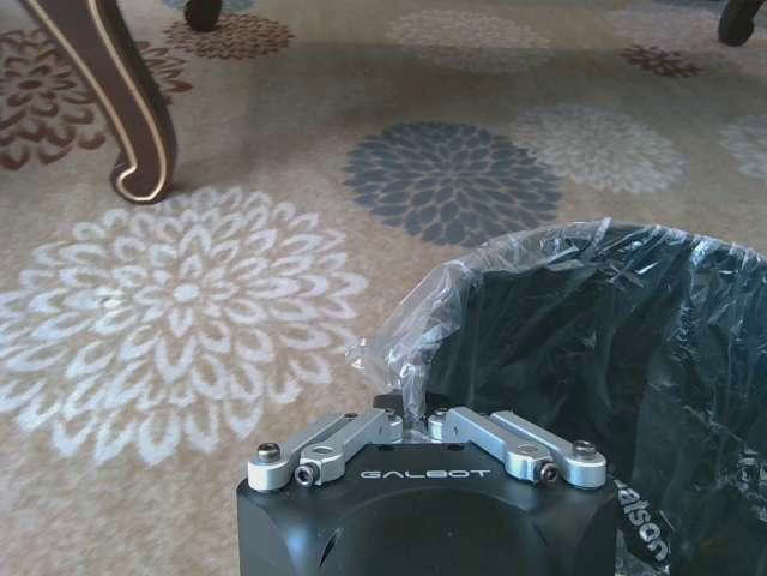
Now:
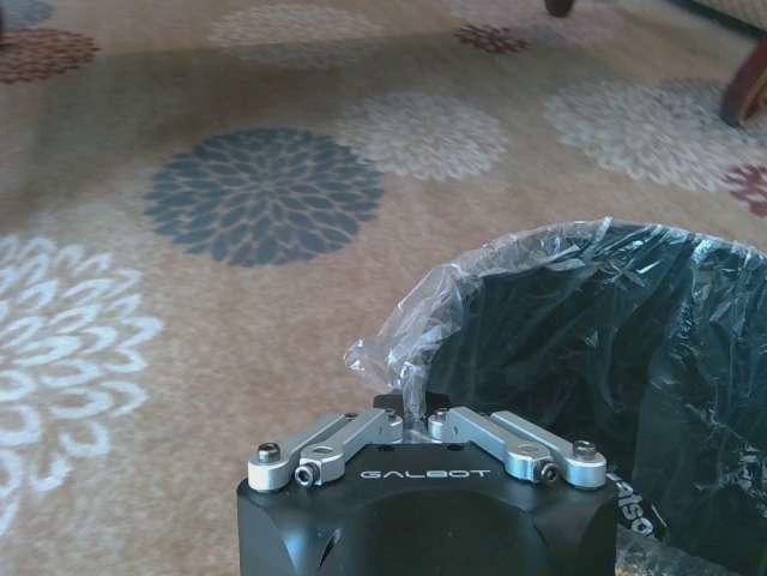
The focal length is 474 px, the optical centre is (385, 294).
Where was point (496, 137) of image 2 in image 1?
[671, 158]
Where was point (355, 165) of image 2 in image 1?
[532, 167]
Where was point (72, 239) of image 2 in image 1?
[285, 197]
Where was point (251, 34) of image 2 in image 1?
[425, 35]
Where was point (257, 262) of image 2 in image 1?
[447, 241]
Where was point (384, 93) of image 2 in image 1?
[555, 102]
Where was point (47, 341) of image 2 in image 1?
[272, 280]
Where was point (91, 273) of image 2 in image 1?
[303, 228]
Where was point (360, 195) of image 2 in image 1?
[538, 195]
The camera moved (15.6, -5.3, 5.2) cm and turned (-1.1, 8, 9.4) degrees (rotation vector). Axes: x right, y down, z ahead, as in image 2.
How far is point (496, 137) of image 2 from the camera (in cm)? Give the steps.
In image 1: (671, 158)
Lens distortion: small
With the camera's turn undone = (671, 158) rotated by (1.1, -8, -9.4) degrees = (565, 120)
Shift in x = 565 - 496 = 69 px
Pixels from centre = 565 - 385 = 180 px
Depth = (focal length × move right - pixels from centre × move ahead) / shift = (474 × 15.6 - 180 × 5.2) / 69 = (7394.4 - 936) / 69 = 6458.4 / 69 = 93.6 cm
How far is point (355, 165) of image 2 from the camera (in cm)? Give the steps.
In image 1: (532, 167)
Lens distortion: small
With the camera's turn undone = (532, 167) rotated by (1.1, -8, -9.4) degrees = (440, 145)
Shift in x = 440 - 355 = 85 px
Pixels from centre = 440 - 385 = 55 px
Depth = (focal length × move right - pixels from centre × move ahead) / shift = (474 × 15.6 - 55 × 5.2) / 85 = (7394.4 - 286) / 85 = 7108.4 / 85 = 83.6 cm
